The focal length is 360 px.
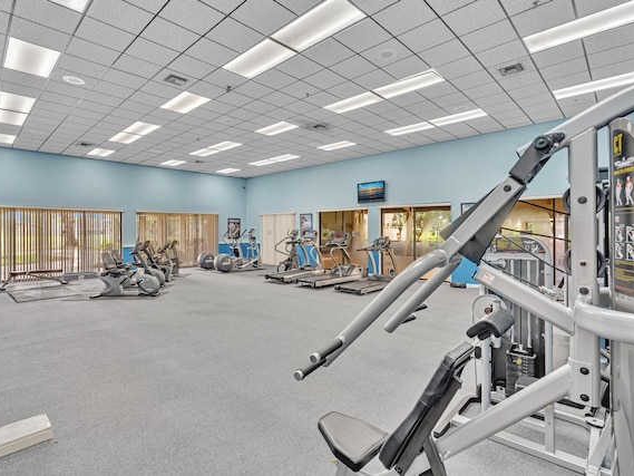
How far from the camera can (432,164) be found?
30.2 feet

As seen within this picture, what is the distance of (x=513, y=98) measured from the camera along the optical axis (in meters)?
6.14

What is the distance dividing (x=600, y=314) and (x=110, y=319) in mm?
5930

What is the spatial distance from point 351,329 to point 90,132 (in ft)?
28.9

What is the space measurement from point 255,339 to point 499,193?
374 centimetres

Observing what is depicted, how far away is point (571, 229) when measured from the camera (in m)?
1.18

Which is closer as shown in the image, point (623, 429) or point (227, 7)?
point (623, 429)

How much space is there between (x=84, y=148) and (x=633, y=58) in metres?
11.2

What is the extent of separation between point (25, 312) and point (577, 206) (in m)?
7.37

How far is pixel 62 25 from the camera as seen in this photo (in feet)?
12.7

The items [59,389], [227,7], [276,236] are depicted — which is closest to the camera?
[59,389]

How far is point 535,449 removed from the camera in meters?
2.16

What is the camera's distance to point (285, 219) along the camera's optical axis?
13106mm

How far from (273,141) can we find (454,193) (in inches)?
181

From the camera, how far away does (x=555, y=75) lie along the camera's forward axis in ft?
17.2

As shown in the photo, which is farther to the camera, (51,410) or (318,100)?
(318,100)

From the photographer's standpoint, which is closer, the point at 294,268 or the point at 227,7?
the point at 227,7

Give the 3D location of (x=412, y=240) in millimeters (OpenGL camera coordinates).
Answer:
(2592, -61, -9808)

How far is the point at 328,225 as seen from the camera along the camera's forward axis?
474 inches

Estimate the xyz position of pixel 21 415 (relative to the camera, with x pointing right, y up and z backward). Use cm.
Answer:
(-216, -130, -257)

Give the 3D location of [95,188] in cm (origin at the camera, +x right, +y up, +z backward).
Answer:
(-666, 147, -1060)

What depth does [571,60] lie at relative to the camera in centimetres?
484

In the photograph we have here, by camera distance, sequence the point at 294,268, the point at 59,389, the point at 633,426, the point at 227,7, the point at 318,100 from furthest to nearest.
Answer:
the point at 294,268
the point at 318,100
the point at 227,7
the point at 59,389
the point at 633,426
